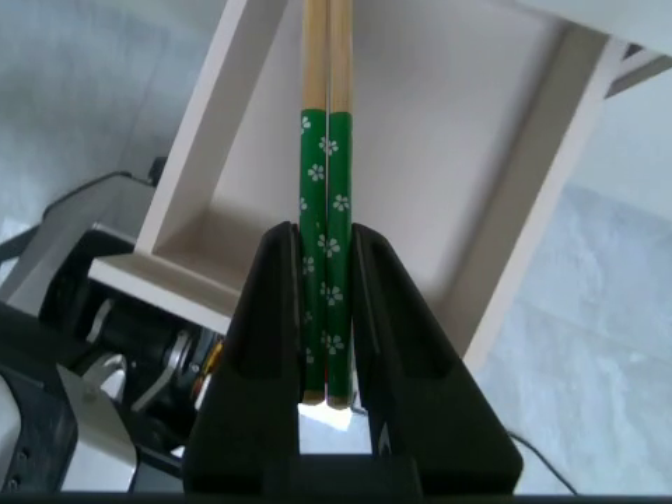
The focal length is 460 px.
Question: Camera distance of the chopsticks near (325, 196)? No need to be exact. Reply in plain English.
Answer: Close to 14 centimetres.

Question: Find the distance between the chopsticks near (325, 196) and the drawer near (249, 182). No need to be exact. Reply in plain English.
Answer: Somewhere around 44 centimetres.

Question: What's the spatial distance between the point at (354, 114) and the point at (426, 188)? No need to be exact. Reply in plain English.
Answer: 13 centimetres or so.

